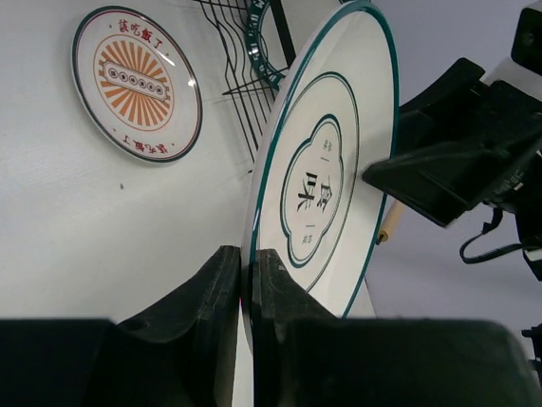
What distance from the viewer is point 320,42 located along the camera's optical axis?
14.6 cm

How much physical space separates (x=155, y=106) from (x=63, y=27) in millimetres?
120

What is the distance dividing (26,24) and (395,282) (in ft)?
2.841

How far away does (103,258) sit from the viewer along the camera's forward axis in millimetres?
359

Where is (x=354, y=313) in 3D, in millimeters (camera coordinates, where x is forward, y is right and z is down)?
(853, 192, 253)

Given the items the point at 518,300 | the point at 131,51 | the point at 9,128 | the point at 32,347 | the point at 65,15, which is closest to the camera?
the point at 32,347

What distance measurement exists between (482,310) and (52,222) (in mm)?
879

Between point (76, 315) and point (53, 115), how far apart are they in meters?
0.186

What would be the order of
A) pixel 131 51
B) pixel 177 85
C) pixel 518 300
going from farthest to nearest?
pixel 518 300 > pixel 177 85 > pixel 131 51

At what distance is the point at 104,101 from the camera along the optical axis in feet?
1.263

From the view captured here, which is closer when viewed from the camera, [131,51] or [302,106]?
[302,106]

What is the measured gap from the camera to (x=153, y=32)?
0.449 m

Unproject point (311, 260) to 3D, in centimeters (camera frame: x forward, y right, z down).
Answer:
(22.0, 2.4, 3.3)

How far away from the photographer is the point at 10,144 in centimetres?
30.4

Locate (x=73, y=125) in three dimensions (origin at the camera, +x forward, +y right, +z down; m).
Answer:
(0.355, -0.192, -0.075)

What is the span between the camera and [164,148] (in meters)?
0.440

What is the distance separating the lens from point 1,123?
30.1cm

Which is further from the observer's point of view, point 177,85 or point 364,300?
point 364,300

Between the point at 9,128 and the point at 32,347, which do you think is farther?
the point at 9,128

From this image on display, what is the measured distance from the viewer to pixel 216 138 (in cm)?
53.8

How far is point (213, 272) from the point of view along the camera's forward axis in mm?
108

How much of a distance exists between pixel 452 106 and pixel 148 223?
31.7 centimetres

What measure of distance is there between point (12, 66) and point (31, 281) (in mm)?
188
